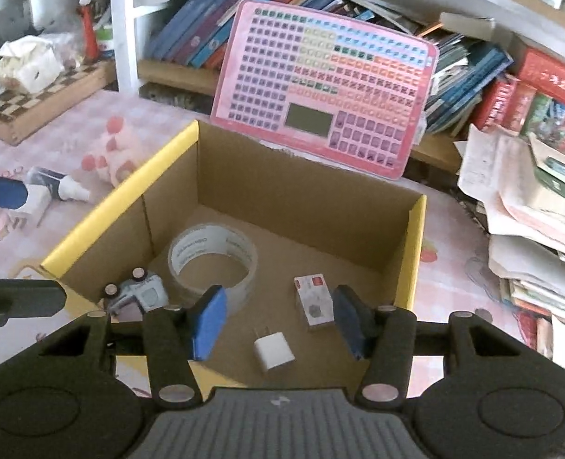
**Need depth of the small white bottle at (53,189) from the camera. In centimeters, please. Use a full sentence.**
The small white bottle at (53,189) lies at roughly 37.0 centimeters from the camera.

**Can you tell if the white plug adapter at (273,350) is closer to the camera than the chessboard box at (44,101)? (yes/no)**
Yes

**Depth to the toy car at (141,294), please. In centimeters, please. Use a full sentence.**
The estimated depth of the toy car at (141,294) from the camera is 27.8 centimeters.

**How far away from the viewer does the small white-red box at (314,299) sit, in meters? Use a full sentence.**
The distance from the camera to the small white-red box at (314,299) is 0.326 meters.

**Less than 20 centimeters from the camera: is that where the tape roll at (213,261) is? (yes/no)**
No

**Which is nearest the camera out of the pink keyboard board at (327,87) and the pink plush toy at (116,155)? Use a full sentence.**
The pink keyboard board at (327,87) and the pink plush toy at (116,155) differ in depth, and the closer of them is the pink plush toy.

